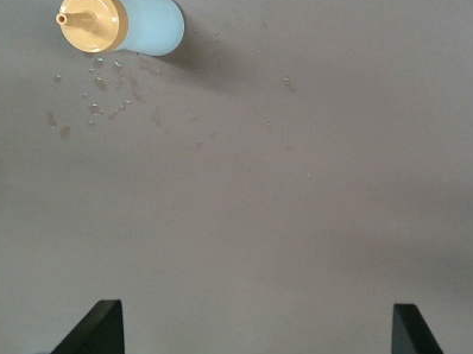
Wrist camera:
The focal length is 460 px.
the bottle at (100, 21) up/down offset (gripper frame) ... up by 14 centimetres
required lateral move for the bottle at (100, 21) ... left
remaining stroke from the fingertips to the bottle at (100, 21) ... 24 centimetres
